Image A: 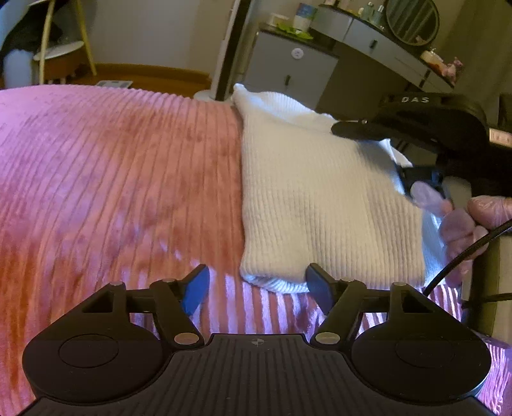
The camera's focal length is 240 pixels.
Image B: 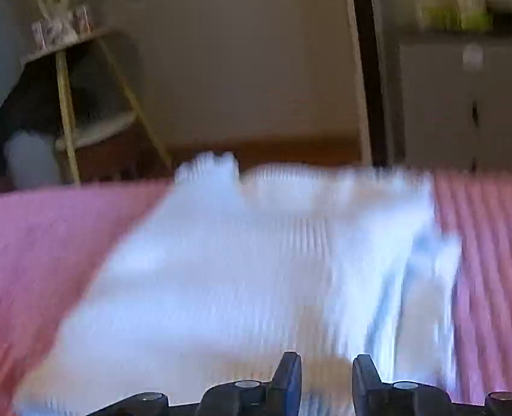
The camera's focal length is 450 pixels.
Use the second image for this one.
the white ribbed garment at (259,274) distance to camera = 0.21 metres.
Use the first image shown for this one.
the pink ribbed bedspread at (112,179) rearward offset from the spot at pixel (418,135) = 0.04 metres.
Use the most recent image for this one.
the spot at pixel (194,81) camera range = 1.89 metres.
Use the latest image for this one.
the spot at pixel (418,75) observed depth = 1.11 metres.
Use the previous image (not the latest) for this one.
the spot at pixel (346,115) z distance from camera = 1.58 metres.
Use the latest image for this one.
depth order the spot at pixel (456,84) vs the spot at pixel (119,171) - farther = The spot at pixel (119,171).
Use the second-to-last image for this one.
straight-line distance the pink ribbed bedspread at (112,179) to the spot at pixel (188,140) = 0.09 metres.
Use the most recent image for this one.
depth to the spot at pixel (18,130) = 1.84 metres.
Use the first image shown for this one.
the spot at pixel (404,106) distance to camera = 0.12 metres.
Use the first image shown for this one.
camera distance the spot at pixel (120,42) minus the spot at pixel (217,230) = 0.95 metres.
